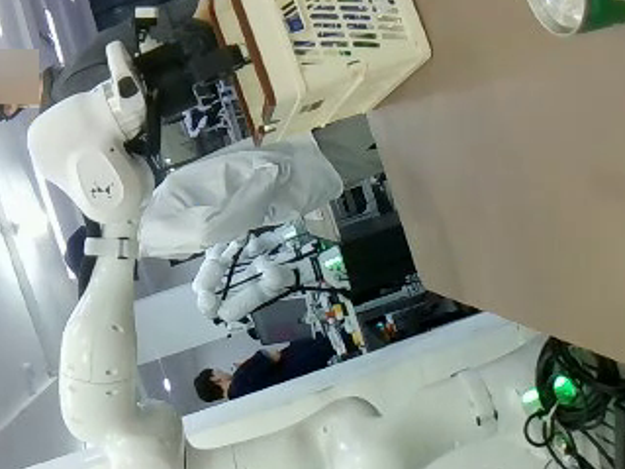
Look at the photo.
**How far from the camera would you say the spot at pixel (594, 189) is? [cm]**
It's roughly 55.0 cm from the lens.

**How far is the spot at pixel (400, 146) located from the spot at pixel (212, 193)? [cm]**
They're about 102.6 cm apart.

**Estimate the true distance between the spot at pixel (435, 103) and the spot at pixel (214, 422). [cm]**
Somewhere around 136.9 cm.

**What's the range from the camera to the spot at pixel (214, 422)? [cm]**
194.7 cm from the camera.

**The spot at pixel (400, 146) is how far from the camera? [cm]**
106.9 cm.

**Tell me the distance between the camera and the spot at pixel (435, 103). [cm]**
I'd say 85.5 cm.

